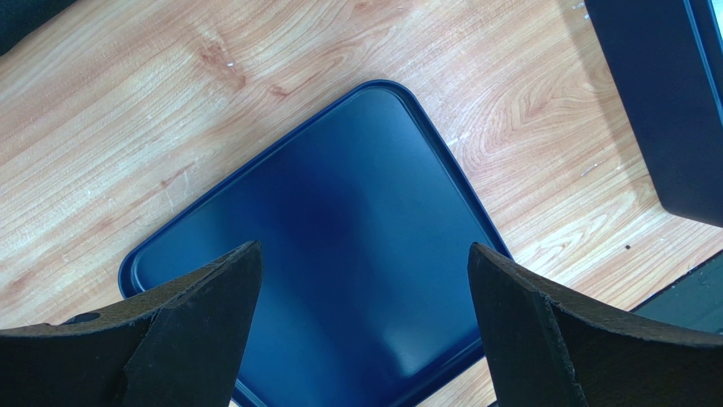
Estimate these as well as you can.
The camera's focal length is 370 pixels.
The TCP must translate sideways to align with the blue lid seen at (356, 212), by 0.5cm left.
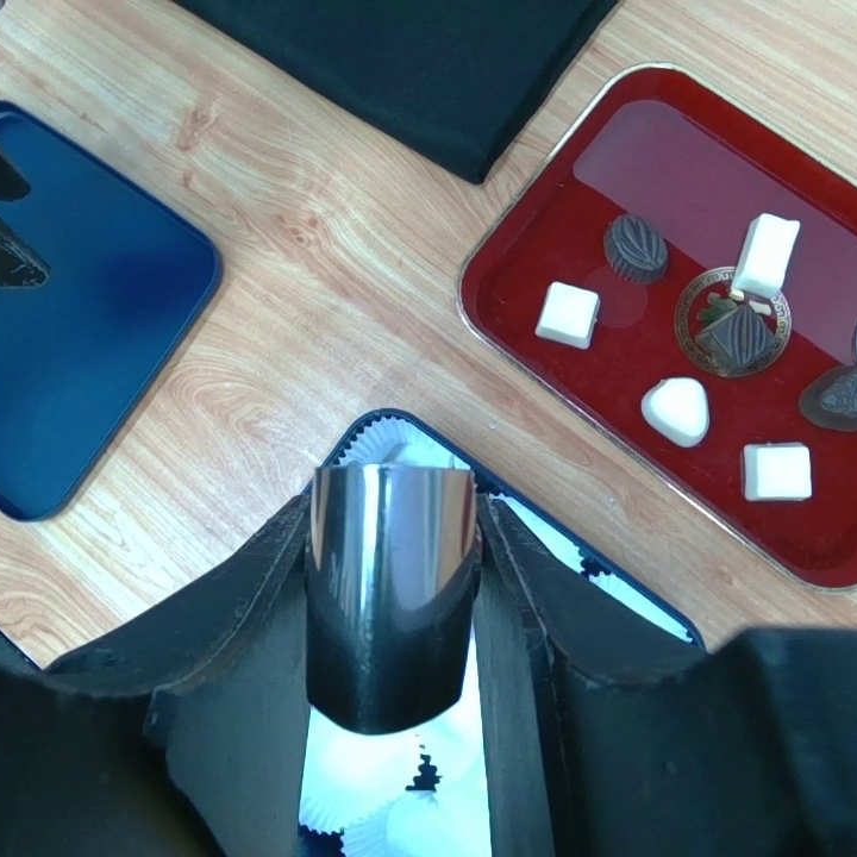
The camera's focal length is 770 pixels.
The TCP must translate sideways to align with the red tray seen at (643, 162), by 12.7cm right.
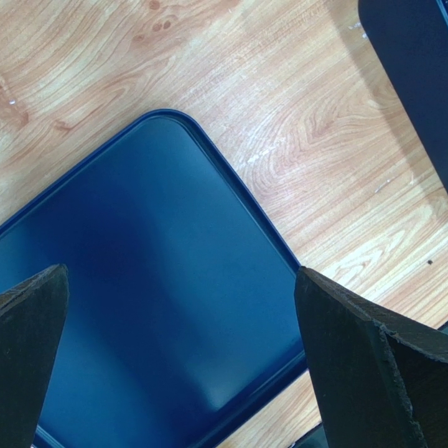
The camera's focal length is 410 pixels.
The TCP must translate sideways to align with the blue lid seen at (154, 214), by 1.6cm left.
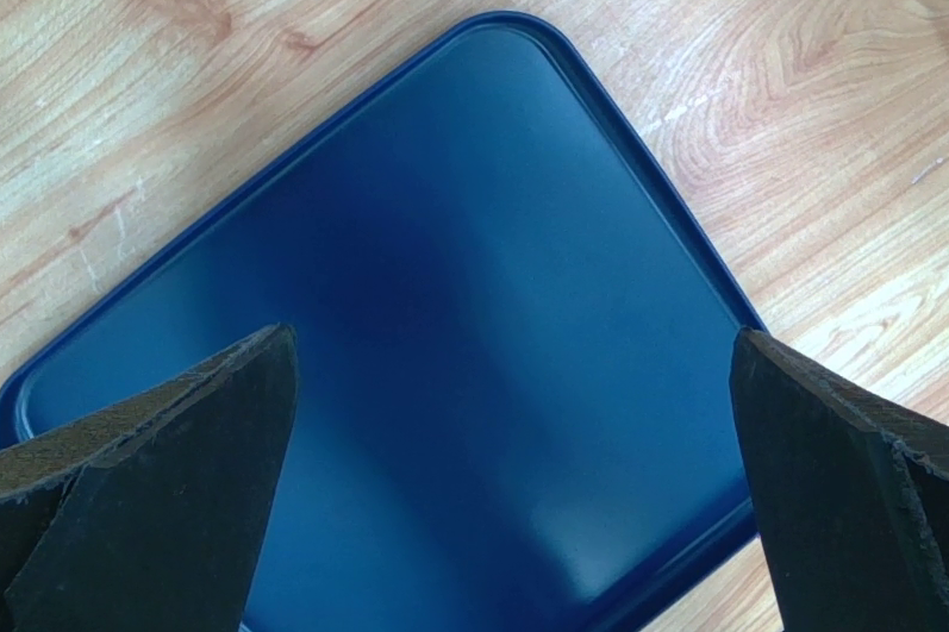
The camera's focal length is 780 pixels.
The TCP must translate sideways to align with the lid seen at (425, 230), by 2.5cm left.
